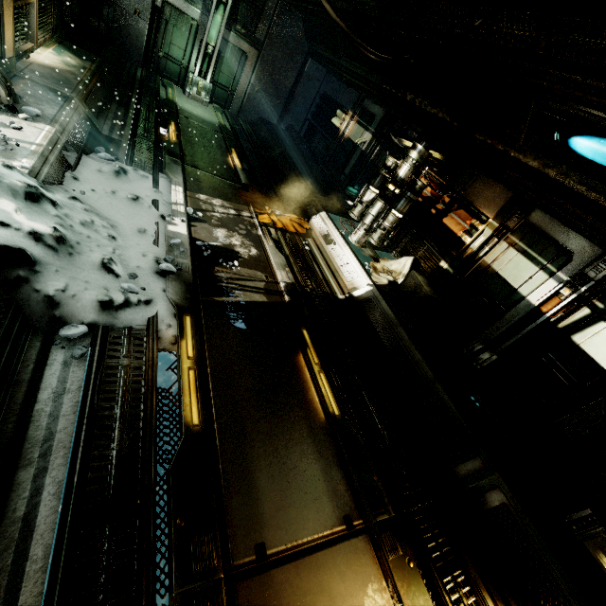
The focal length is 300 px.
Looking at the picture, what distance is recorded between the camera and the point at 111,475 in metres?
2.26

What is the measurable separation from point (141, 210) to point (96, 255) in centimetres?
165

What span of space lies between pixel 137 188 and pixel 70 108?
1784mm

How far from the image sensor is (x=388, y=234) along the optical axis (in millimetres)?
6566

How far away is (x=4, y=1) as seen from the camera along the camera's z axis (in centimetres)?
430

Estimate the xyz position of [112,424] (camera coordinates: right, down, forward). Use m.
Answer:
(-1.59, 1.01, 2.52)

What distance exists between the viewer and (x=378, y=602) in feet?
8.36

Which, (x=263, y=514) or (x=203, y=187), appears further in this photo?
(x=203, y=187)

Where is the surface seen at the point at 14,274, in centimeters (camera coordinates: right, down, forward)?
(-258, -26, 271)

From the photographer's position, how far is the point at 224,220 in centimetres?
592

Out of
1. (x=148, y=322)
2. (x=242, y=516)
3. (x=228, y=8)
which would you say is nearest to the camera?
(x=242, y=516)

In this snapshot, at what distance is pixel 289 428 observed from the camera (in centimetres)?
332

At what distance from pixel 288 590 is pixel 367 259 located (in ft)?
19.2

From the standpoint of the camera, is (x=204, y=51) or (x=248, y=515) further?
(x=204, y=51)

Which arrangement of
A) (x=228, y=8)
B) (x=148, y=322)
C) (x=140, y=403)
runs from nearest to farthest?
(x=140, y=403) → (x=148, y=322) → (x=228, y=8)

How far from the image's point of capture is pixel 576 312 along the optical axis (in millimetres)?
4859

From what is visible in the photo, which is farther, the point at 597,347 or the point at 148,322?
the point at 597,347

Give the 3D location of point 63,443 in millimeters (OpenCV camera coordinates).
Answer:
(-1794, 1055, 2273)

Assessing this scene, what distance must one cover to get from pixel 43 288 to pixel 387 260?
21.3ft

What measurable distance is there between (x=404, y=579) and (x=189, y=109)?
41.0ft

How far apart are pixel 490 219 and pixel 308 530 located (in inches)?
249

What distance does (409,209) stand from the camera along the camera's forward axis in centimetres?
621

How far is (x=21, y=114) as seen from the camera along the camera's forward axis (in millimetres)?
4164
